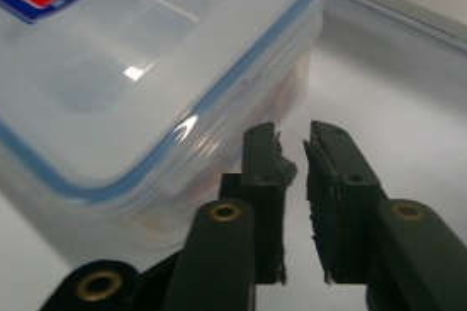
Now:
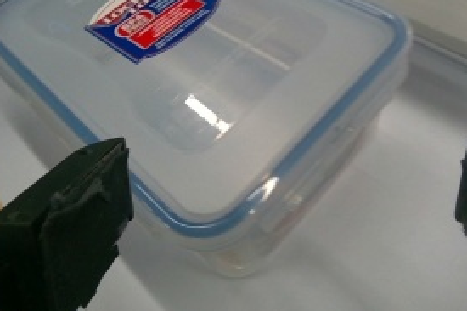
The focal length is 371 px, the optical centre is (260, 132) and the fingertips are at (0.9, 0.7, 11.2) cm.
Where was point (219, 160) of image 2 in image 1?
[121, 120]
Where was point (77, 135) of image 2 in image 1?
out of view
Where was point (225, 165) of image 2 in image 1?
[126, 124]
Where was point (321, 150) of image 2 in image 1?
[230, 103]
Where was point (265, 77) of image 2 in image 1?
[173, 30]
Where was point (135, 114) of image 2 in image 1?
[28, 77]
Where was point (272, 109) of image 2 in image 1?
[180, 62]
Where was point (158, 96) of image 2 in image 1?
[55, 57]
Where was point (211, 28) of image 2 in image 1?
out of view
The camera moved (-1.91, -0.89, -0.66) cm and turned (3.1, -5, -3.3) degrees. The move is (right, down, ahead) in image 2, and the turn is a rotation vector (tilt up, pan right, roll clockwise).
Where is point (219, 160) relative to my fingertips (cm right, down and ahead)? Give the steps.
Match in image 1: (121, 120)
Lens distortion: small
Without the rotation = (121, 120) rotated by (-3.1, 5, 3.3) degrees = (157, 133)
Disparity in x = 157 - 219 = -62 px
Pixels from centre = 157 - 260 = -103 px
Depth = (focal length × move right - pixels from centre × move ahead) / disparity = (371 × (-1.91) - (-103) × (-0.66)) / (-62) = (-708.61 - 67.98) / (-62) = -776.59 / (-62) = 12.5 cm
Right of the camera = (x - centre x) × depth / focal length = (219 - 260) × 12.5 / 371 = -1.4 cm
Down from the camera = (y - centre y) × depth / focal length = (160 - 132) × 12.5 / 371 = 0.9 cm
From the fingertips = (right, down, depth) - fingertips = (-1.4, 0.9, 12.5) - (0.9, 0.7, 11.2) = (-2.3, 0.2, 1.3) cm
If I closed now, would that point be between the fingertips? maybe
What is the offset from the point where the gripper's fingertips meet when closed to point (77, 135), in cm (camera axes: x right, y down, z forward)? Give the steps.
Match in image 1: out of view, so can't triangulate
Estimated depth ≈ 13.7 cm
Right of the camera = (x - centre x) × depth / focal length = (77 - 260) × 13.7 / 371 = -6.8 cm
Down from the camera = (y - centre y) × depth / focal length = (135 - 132) × 13.7 / 371 = 0.1 cm
From the fingertips = (right, down, depth) - fingertips = (-6.8, 0.1, 13.7) - (0.9, 0.7, 11.2) = (-7.7, -0.6, 2.5) cm
If I closed now, would that point be between the fingertips? no
